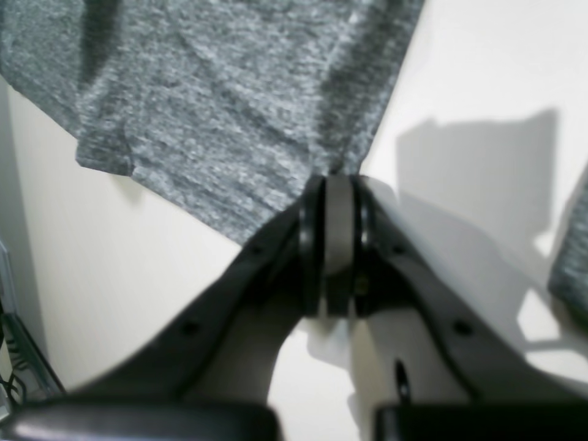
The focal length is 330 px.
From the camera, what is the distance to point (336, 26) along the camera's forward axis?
4.16 inches

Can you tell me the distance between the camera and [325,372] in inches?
6.00

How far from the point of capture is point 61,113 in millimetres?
265

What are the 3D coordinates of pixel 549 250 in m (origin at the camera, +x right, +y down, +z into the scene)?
(0.069, 0.008, 0.081)

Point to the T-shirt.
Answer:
(213, 111)

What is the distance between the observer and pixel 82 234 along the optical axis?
0.308 metres

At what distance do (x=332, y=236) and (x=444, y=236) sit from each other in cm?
3.7

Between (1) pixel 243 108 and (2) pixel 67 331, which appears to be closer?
(1) pixel 243 108

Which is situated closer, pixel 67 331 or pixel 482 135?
pixel 482 135

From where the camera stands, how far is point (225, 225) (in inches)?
6.69

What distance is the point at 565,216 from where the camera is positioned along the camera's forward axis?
0.252 ft

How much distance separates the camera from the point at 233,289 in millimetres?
74

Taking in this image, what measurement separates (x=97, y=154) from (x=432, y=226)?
204 mm

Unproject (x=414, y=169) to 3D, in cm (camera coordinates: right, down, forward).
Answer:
(3.8, -1.6, 10.1)

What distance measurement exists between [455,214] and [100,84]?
20.9cm

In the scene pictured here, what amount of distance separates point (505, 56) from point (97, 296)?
35.7cm

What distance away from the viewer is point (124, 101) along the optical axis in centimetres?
20.1

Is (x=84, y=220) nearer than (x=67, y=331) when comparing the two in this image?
Yes
